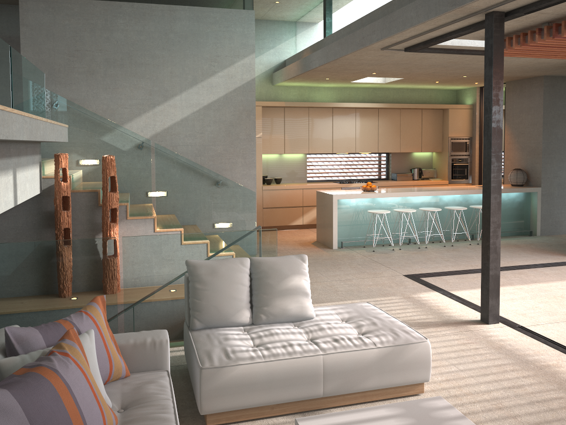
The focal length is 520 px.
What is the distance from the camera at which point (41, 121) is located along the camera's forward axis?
166 inches

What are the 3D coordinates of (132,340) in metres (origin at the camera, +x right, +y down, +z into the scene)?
(-0.90, 0.76, 3.15)

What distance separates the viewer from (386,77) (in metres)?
9.41

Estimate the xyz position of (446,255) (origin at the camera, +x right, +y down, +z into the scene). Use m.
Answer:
(2.54, 0.65, 8.14)

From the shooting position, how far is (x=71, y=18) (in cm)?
706

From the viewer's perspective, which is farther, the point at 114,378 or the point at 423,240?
the point at 423,240

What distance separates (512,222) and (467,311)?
4.96 metres

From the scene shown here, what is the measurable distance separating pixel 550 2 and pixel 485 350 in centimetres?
296

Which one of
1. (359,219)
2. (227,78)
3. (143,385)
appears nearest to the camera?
(143,385)

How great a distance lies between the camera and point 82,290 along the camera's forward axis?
14.0 feet

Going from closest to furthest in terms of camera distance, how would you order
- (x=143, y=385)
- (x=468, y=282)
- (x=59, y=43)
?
(x=143, y=385) → (x=468, y=282) → (x=59, y=43)

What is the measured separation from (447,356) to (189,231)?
11.5 ft

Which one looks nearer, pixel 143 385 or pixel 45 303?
pixel 143 385

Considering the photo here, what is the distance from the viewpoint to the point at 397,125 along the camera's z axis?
1115 cm

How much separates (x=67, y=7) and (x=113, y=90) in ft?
4.19

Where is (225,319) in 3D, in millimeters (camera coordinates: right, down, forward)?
(-420, 777, 3847)

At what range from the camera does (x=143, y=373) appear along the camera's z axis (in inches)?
123

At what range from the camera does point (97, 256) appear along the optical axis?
14.0ft

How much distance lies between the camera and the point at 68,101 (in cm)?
599

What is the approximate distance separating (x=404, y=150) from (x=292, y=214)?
115 inches

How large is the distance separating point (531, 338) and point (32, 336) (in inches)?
161

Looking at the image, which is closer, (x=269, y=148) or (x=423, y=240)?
(x=423, y=240)

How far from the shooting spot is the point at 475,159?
11.4 m
